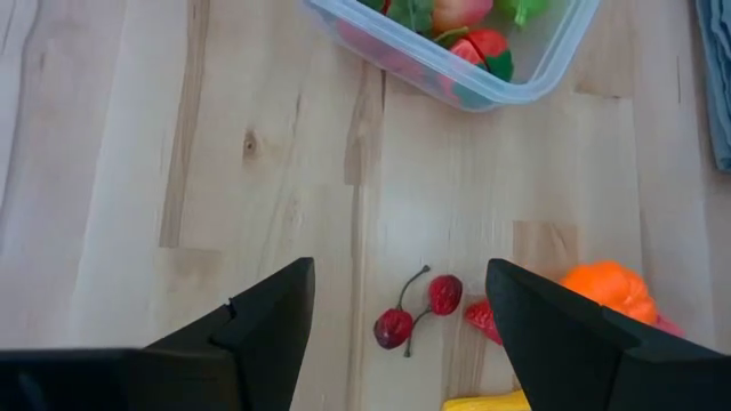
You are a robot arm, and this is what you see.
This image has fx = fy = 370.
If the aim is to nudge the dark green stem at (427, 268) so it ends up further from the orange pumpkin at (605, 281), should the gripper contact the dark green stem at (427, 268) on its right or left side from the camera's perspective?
right

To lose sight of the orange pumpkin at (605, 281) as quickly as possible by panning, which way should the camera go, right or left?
left

